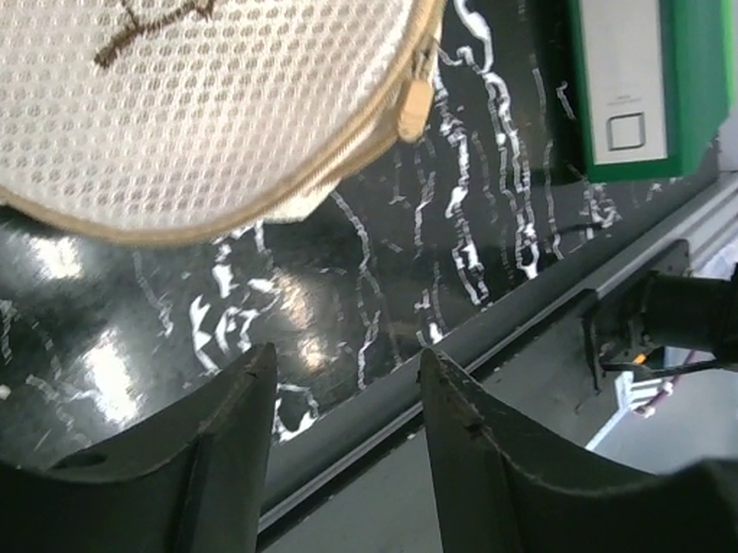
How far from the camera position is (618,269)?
1.598 feet

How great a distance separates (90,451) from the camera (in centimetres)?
7.8

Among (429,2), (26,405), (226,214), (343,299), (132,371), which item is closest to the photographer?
(429,2)

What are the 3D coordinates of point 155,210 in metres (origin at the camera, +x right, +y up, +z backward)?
(-0.066, 0.020, -0.172)

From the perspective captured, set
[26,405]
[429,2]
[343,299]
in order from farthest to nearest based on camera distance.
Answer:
1. [343,299]
2. [26,405]
3. [429,2]

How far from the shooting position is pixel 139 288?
0.730 ft

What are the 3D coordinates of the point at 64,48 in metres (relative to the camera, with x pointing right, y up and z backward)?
(-0.084, 0.063, -0.152)

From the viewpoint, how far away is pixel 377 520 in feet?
1.036

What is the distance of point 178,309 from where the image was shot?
234mm

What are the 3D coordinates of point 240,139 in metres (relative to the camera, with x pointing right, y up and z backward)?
(-0.038, 0.041, -0.166)

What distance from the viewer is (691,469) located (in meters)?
0.037

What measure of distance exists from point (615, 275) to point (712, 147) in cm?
29.9

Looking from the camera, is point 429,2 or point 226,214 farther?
point 226,214

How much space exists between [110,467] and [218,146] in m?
0.117

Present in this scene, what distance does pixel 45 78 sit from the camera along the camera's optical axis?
0.507ft

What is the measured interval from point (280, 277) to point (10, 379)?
0.116m

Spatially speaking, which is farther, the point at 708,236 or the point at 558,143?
the point at 708,236

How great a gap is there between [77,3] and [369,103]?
8.2 cm

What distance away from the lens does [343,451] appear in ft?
0.988

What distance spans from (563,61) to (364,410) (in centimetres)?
29.0

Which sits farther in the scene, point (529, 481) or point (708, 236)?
point (708, 236)

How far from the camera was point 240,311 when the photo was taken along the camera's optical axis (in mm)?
253

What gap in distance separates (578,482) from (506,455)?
0.051 feet
